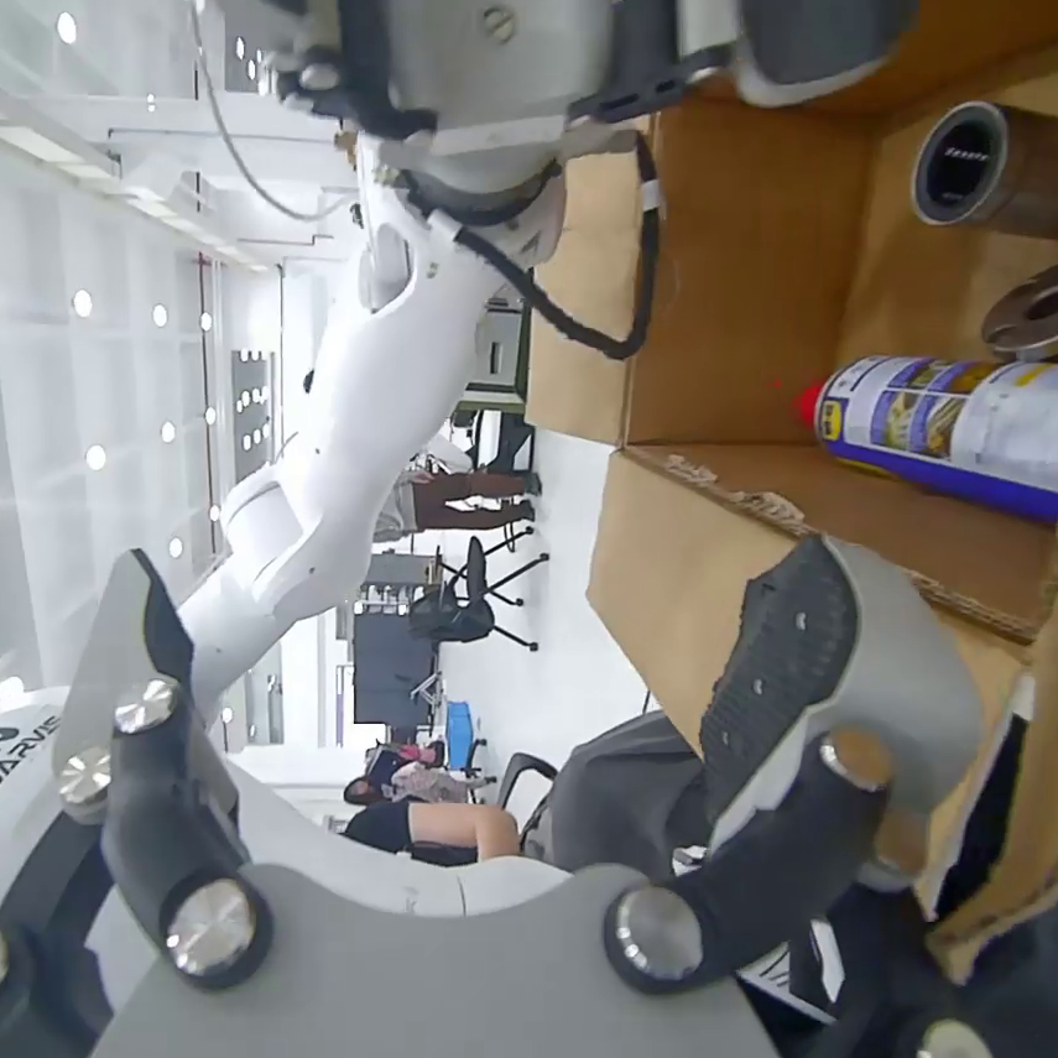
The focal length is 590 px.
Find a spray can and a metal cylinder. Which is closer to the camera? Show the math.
Spray can: at (967, 423), depth ≈ 24.6 cm
Metal cylinder: at (1021, 181), depth ≈ 21.7 cm
Depths: 21.7 < 24.6
Closer: metal cylinder
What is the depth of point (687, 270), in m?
0.396
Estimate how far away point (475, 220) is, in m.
0.209
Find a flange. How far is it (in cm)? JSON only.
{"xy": [1054, 305], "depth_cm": 23.9}
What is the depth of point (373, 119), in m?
0.143
